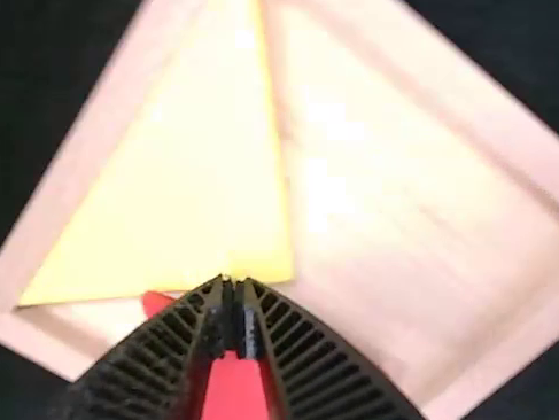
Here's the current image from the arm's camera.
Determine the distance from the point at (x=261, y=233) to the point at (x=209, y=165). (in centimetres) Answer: ~2.0 cm
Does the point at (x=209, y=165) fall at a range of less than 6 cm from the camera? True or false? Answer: false
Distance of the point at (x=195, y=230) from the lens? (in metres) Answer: ~0.119 m
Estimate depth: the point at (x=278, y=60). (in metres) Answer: ~0.112 m
